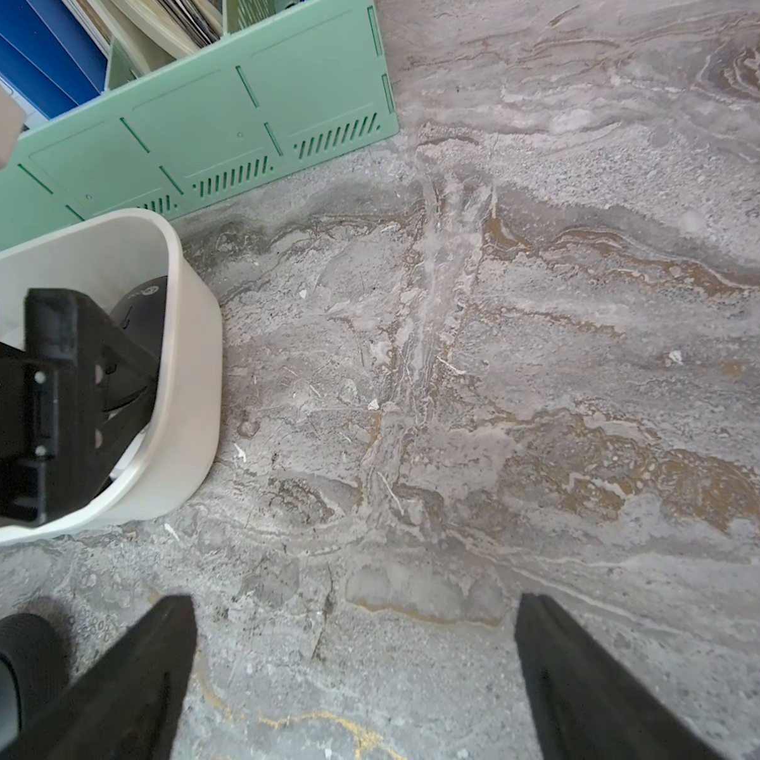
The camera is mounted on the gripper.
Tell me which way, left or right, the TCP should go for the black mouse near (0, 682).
left
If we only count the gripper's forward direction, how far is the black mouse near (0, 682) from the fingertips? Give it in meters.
0.057 meters
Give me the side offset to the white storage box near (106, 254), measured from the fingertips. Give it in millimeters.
160 millimeters to the left
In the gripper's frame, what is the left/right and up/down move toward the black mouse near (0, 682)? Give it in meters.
0.173 meters to the left and 0.128 meters down
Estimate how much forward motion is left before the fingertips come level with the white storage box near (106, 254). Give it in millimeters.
206 millimeters
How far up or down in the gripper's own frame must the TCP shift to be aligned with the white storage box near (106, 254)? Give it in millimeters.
31 millimeters up
